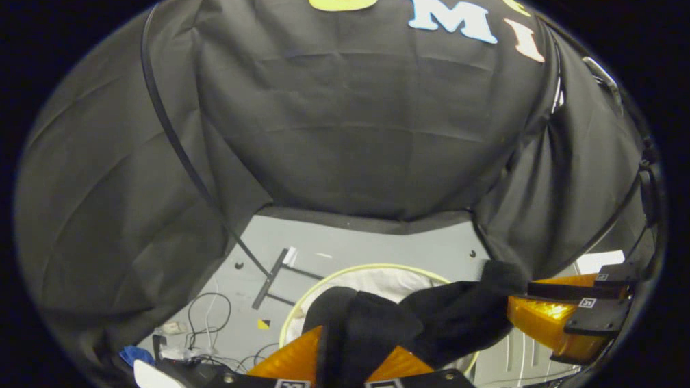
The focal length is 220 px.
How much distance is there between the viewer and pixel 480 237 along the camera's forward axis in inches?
32.50

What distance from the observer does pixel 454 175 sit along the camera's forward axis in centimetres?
71.1

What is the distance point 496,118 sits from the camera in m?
0.550

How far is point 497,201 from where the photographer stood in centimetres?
71.9

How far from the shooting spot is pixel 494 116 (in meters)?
0.548

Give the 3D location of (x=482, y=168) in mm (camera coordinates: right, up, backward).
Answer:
(492, 117, -675)

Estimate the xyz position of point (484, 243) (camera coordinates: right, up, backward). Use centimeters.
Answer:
(61.8, -23.0, -80.3)

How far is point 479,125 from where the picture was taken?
0.582 metres

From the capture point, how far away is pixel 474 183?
28.71 inches

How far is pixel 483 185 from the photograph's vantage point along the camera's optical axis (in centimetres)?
72.8

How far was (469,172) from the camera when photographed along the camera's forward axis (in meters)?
0.696

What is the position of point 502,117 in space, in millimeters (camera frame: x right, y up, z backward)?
(514, 304, -540)
